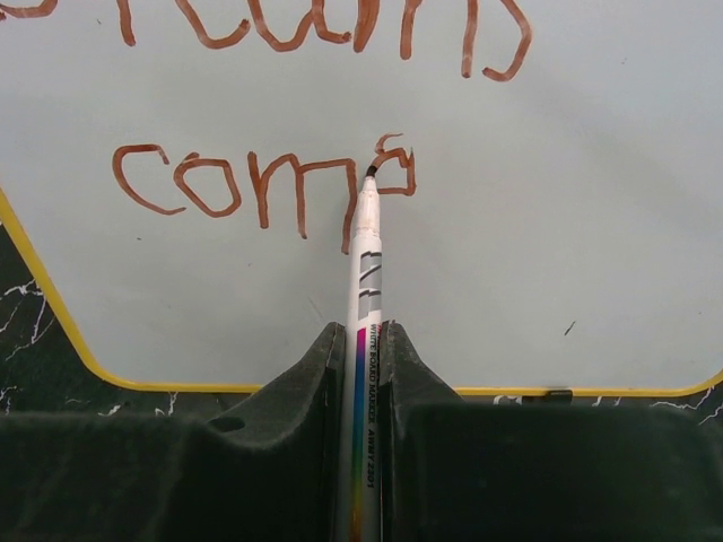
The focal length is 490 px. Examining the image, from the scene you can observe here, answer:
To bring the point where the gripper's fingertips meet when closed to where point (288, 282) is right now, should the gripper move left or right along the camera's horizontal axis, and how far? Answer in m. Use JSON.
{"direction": "left", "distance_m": 0.033}

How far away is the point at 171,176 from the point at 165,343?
98 mm

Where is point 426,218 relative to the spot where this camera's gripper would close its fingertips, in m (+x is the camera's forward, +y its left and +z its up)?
(0.046, -0.025, 0.040)

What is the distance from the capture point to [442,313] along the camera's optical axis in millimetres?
231

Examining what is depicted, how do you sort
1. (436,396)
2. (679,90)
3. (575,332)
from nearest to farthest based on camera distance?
(436,396) → (679,90) → (575,332)

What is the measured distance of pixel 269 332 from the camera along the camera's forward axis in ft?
0.792

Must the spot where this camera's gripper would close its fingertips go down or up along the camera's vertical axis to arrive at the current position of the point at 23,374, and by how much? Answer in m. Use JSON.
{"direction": "down", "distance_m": 0.041}

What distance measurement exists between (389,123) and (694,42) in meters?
0.100

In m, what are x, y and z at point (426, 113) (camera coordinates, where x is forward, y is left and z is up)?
(0.166, -0.022, 0.054)

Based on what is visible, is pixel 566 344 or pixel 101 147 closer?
pixel 101 147

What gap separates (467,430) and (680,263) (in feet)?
0.726

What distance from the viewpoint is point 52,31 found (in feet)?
0.501

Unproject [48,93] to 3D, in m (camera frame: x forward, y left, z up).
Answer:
(0.165, 0.102, 0.058)

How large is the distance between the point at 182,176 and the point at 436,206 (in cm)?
9.6

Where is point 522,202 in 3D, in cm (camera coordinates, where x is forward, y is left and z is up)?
(18.9, -6.3, 2.7)

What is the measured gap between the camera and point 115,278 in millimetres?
219

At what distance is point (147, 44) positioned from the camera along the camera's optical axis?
0.154 meters

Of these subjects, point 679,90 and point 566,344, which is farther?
point 566,344

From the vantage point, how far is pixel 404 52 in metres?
0.154

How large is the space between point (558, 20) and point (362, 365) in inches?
4.68

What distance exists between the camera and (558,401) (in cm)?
27.0

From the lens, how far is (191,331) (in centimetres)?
24.1

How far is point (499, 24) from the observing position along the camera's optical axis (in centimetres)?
14.7

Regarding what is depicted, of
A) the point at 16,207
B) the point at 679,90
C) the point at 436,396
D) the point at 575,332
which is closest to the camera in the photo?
the point at 436,396

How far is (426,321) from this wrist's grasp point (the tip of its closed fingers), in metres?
0.091

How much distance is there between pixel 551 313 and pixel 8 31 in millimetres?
231
